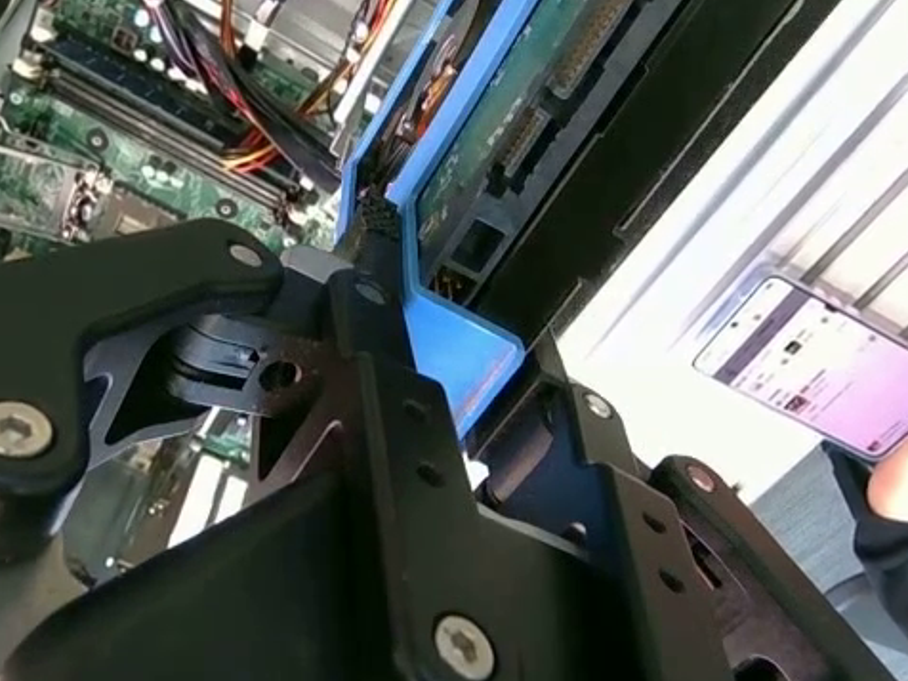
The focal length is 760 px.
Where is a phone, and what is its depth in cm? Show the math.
Pixel: (796, 353)
Opposite edges: (800, 423), (857, 320)
Apparent size = √((857 - 800)² + (423 - 320)²) = 118 px
Real size ≈ 7.6 cm
Distance = focal length · real size / apparent size = 760 · 7.6 / 118 = 48.9 cm
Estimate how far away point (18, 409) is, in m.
0.07
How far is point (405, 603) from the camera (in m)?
0.06
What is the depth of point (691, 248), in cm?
43.3
